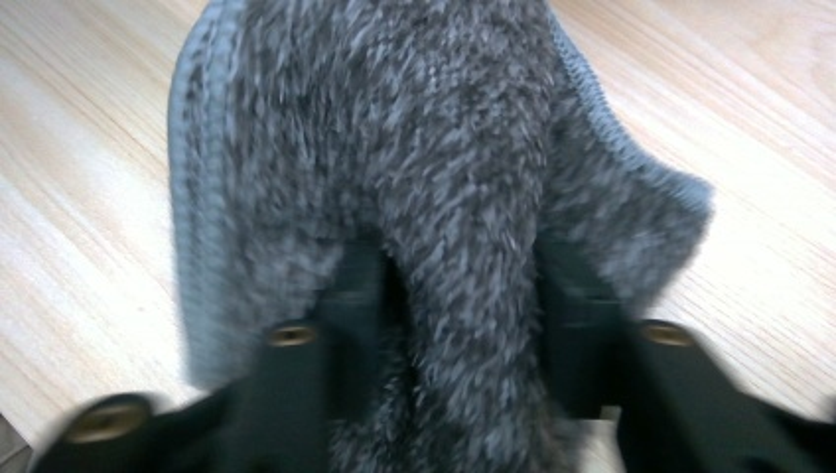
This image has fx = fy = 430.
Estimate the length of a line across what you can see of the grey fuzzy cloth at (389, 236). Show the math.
Real size: about 12.1 cm
Edges: (176, 236), (700, 236)
Size in the image = 700 - 176 = 524 px
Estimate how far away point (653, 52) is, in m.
0.150
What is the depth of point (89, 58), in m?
0.151
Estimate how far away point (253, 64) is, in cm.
8.3
